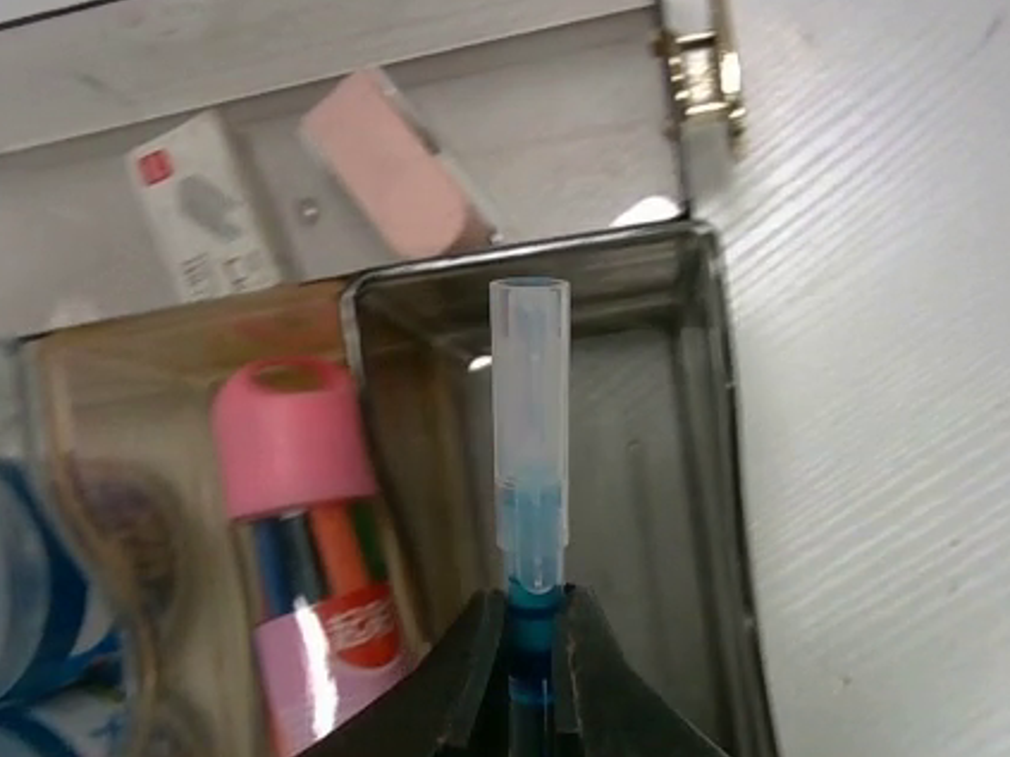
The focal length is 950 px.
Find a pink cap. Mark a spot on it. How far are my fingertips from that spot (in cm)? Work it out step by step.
Where the fingertips would meet: at (537, 609), depth ≈ 14.9 cm
Pink cap: at (287, 431), depth ≈ 23.2 cm
Forward = object depth − fingertip depth = 23.2 − 14.9 = 8.3 cm
Right of the fingertips ≈ -6.4 cm
Down from the fingertips ≈ -3.3 cm
Total distance = √(forward² + right² + down²) = √(8.3² + (-6.4)² + (-3.3)²) = 11.0 cm
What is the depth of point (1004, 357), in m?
0.241
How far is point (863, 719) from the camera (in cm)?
24.8
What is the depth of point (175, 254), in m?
0.263
